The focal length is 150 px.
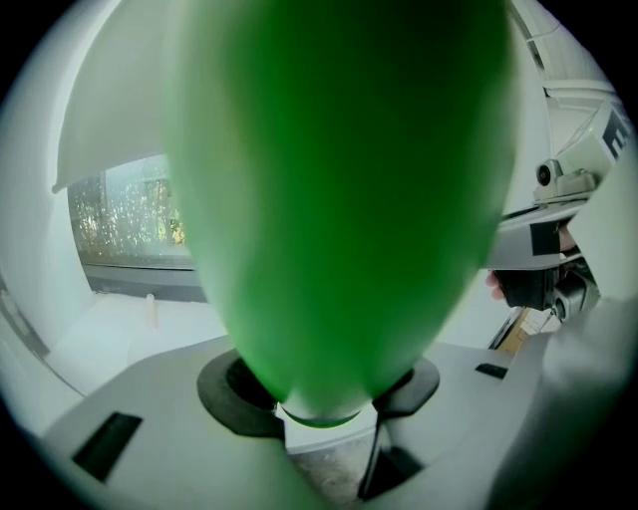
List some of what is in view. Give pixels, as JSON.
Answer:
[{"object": "bottle", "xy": [340, 179]}]

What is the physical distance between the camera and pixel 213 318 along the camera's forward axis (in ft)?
0.927

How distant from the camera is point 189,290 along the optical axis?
0.300m

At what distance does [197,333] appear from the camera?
0.239m

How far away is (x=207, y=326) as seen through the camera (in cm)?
26.1

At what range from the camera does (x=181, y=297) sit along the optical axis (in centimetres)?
29.8
